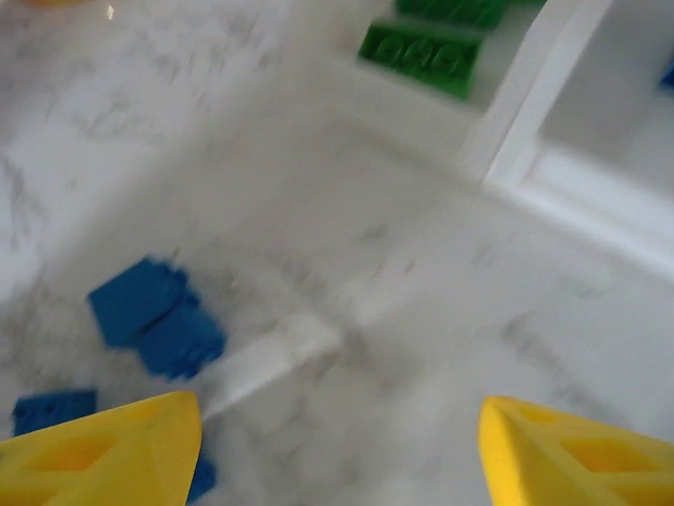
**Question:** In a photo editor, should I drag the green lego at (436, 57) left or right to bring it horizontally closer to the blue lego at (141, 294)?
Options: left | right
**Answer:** left

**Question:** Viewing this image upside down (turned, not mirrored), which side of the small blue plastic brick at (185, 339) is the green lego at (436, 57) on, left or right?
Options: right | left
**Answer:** left

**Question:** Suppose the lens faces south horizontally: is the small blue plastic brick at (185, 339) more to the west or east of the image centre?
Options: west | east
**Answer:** east

